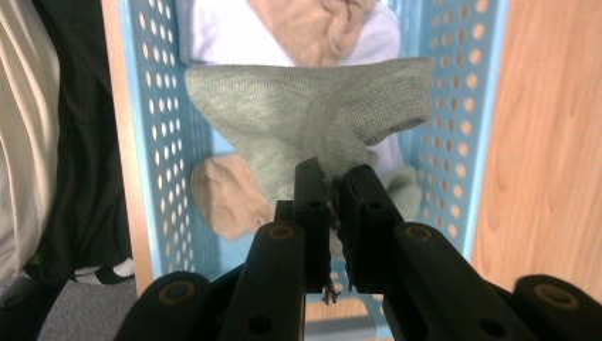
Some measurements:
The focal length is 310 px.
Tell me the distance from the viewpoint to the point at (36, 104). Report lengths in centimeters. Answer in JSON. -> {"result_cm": 22.7}
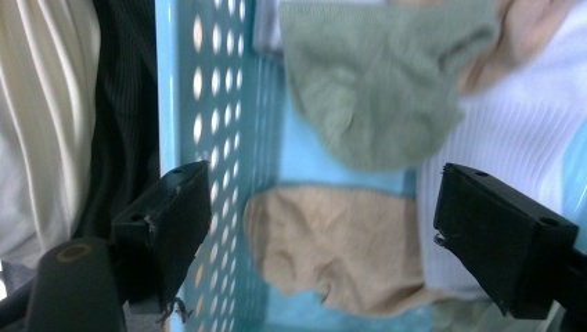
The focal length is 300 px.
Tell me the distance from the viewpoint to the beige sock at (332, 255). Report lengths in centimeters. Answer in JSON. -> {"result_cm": 18.1}
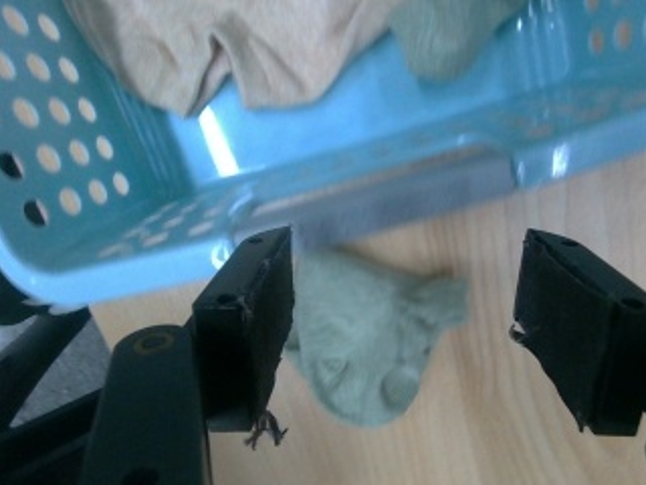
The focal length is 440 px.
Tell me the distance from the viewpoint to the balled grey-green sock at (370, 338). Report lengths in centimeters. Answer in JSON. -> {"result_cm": 20.1}
